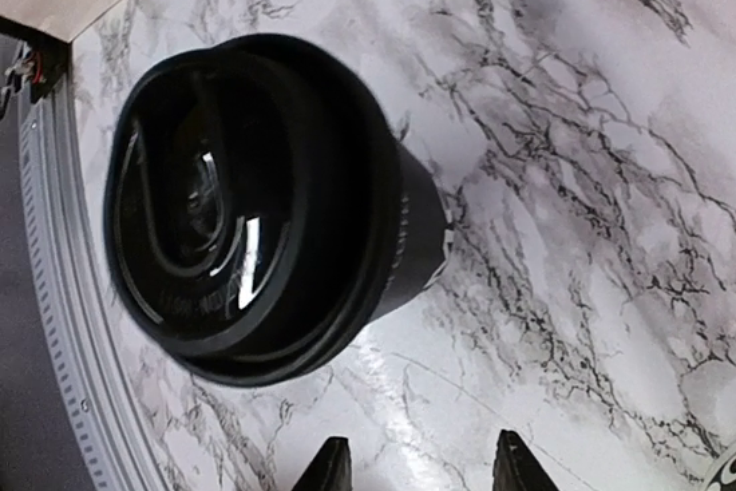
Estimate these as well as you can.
the black cup at (349,238) offset from fingertips ... 1.5 cm to the left, 4.5 cm up, 2.0 cm forward.
